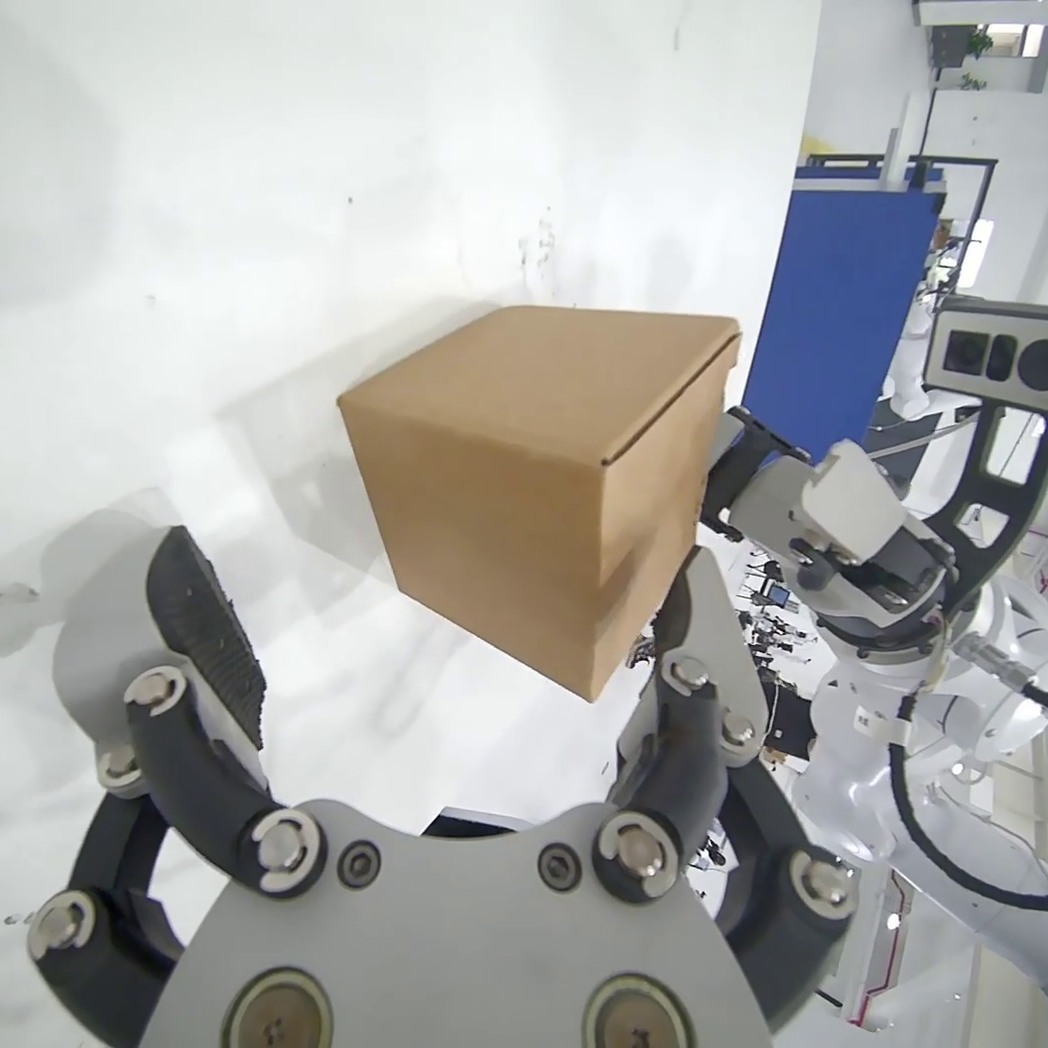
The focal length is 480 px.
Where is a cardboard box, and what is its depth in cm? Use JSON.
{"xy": [533, 457], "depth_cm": 9.0}
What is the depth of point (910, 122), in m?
1.318
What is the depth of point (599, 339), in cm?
12.2
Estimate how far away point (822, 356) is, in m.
0.863
